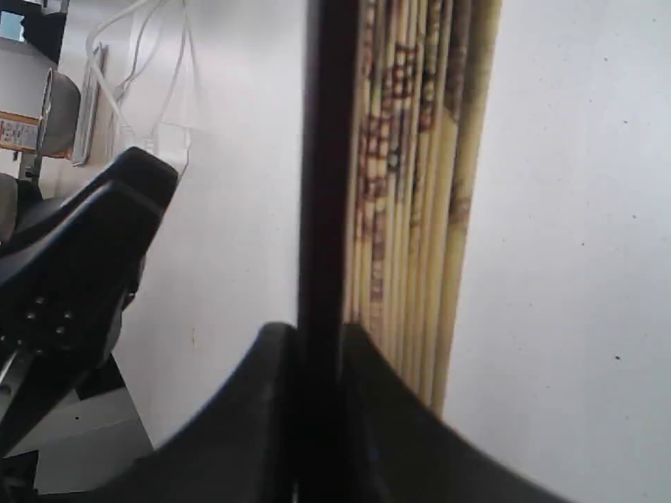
depth reading for the spot at (12,118) (mm): 1636
lens-to-spot at (616,86) distance (mm): 220
distance the spot at (222,178) to the spot at (12,118) (mm): 1355
the spot at (611,450) camera distance (mm): 213
Distance (the spot at (516,187), the spot at (616,86)) (mm): 53
